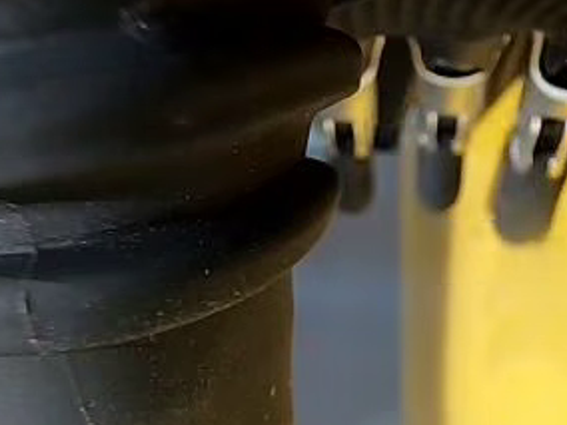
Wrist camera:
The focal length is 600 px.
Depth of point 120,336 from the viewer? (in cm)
6.4 cm from the camera.
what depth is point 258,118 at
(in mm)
64 mm from the camera.
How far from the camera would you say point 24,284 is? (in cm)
Depth: 6.3 cm.
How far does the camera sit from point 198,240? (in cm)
6.5 cm or so.
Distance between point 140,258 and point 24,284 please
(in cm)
About 1.1 cm.
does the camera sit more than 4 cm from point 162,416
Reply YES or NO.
YES
